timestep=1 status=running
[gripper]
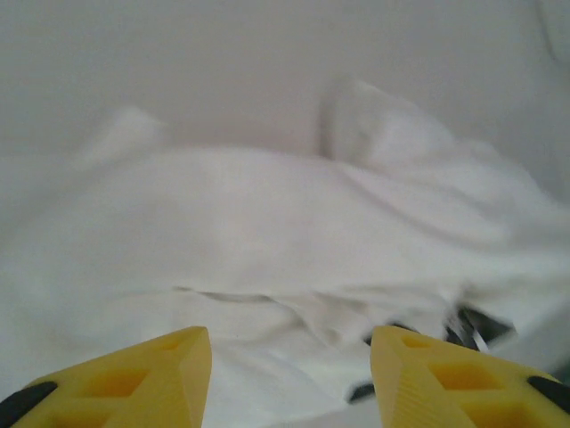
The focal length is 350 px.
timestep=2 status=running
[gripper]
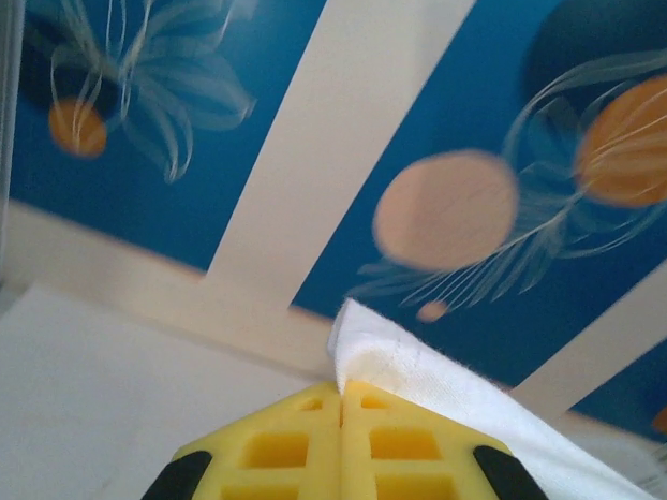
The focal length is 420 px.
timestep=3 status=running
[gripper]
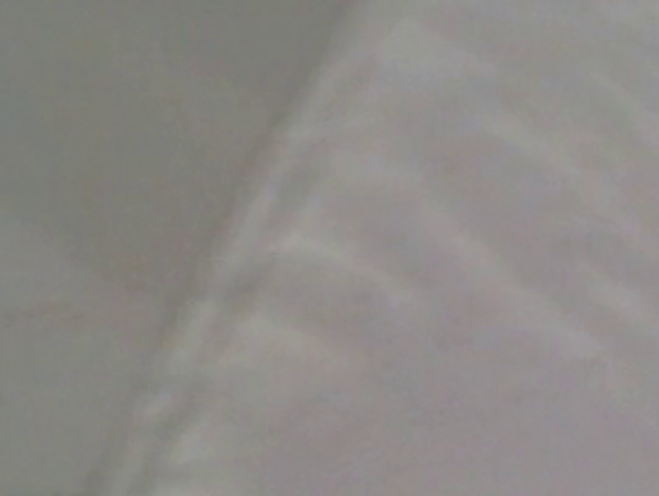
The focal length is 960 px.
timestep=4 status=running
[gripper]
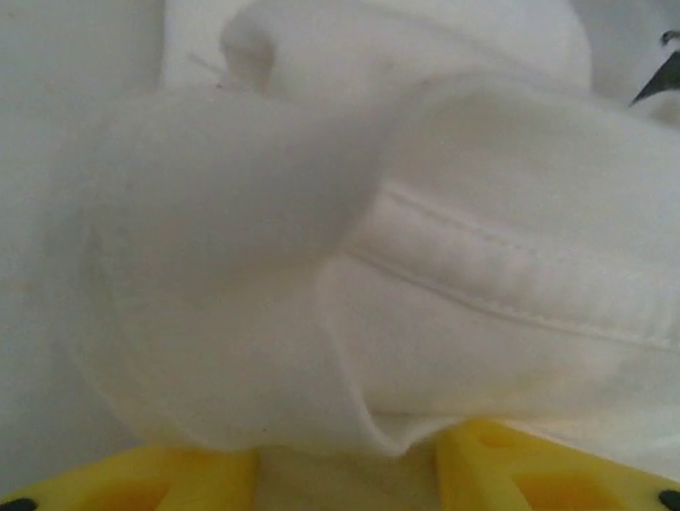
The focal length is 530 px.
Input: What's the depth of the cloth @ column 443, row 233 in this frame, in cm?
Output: Looks like 7.6 cm.
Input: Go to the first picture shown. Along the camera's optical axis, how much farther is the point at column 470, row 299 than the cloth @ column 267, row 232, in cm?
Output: The point at column 470, row 299 is farther by 6.5 cm.
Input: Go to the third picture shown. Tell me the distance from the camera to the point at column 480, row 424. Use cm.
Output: It's roughly 23.1 cm from the lens.
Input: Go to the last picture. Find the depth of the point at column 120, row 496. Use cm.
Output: 7.2 cm from the camera.
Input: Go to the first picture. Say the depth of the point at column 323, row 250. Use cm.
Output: Maybe 24.3 cm.
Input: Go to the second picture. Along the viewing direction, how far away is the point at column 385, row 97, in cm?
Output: I'd estimate 43.6 cm.
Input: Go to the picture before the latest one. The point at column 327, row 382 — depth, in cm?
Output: Looks like 22.3 cm.
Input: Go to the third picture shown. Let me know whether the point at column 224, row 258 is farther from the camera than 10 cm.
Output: Yes
